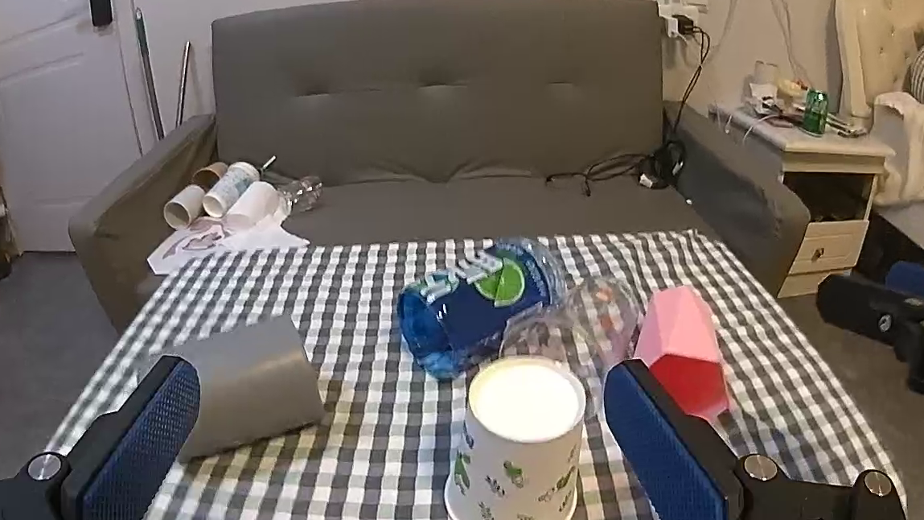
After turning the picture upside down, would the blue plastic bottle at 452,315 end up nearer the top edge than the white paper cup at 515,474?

No

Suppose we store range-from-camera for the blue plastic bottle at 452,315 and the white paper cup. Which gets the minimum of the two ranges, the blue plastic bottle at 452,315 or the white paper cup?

The white paper cup

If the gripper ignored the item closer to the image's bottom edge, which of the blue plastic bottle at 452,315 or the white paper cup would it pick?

The blue plastic bottle

